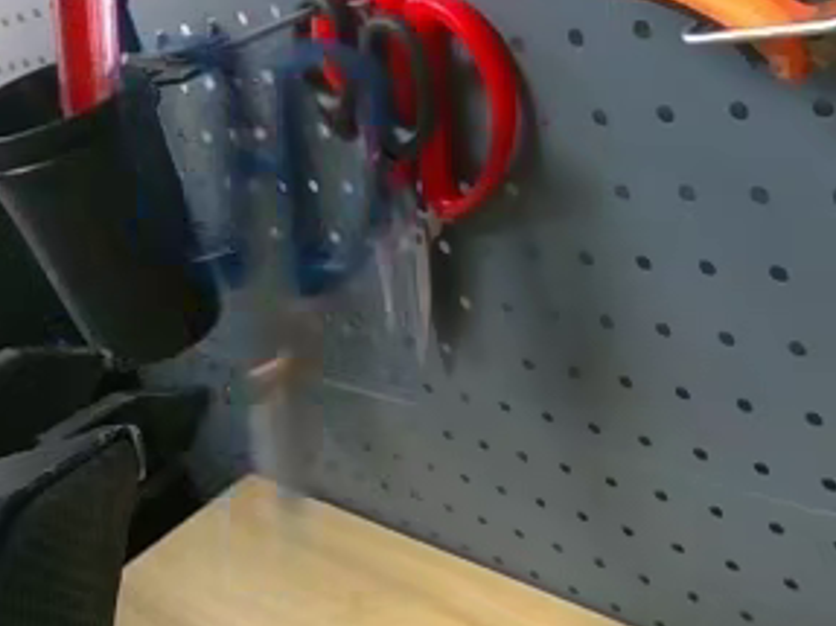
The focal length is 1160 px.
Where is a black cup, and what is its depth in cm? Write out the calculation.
Pixel: (88, 190)
Endpoints: (37, 70), (153, 359)
Size in pixels = sqrt((153 - 37)^2 + (359 - 70)^2) = 311 px
Actual size ≈ 12.6 cm
Depth = focal length * actual size / size in pixels = 1160 * 12.6 / 311 = 47.0 cm
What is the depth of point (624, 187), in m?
0.338
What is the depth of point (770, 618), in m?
0.405
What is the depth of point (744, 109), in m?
0.292
